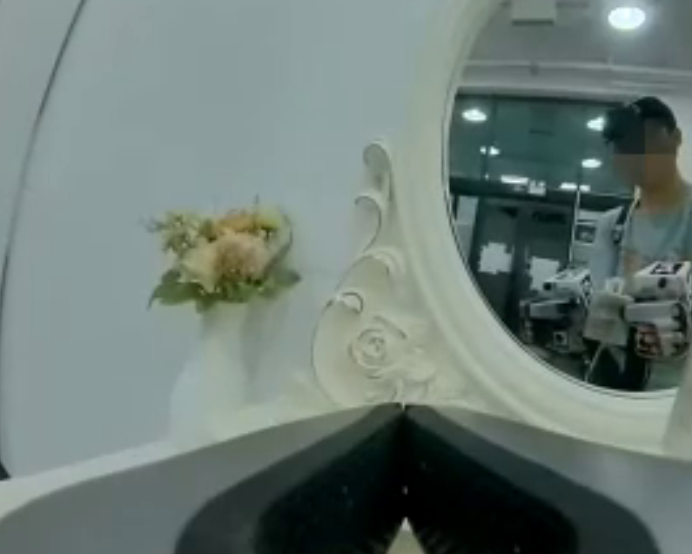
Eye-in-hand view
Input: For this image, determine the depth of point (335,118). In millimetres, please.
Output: 510 mm
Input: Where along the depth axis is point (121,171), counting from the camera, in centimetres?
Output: 77.5 cm
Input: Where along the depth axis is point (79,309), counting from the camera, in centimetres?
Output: 84.4 cm
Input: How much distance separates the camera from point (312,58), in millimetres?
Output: 536 mm
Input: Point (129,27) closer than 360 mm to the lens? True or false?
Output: false
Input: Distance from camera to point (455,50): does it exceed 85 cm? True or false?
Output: false
